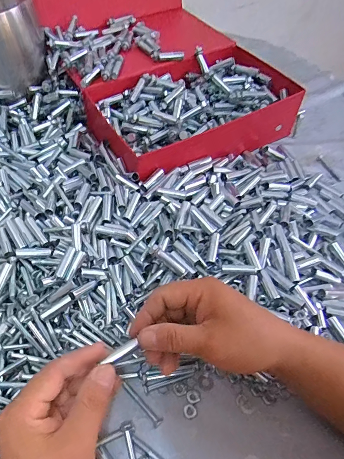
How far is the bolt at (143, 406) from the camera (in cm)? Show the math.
Endpoints: (122, 385), (160, 424)
True span ≈ 5.6 cm
Span in pixels = √((160 - 122)² + (424 - 385)²) = 54 px
Focal length ≈ 320 px
Depth = focal length × true span / span in pixels = 320 × 5.6 / 54 = 33.2 cm
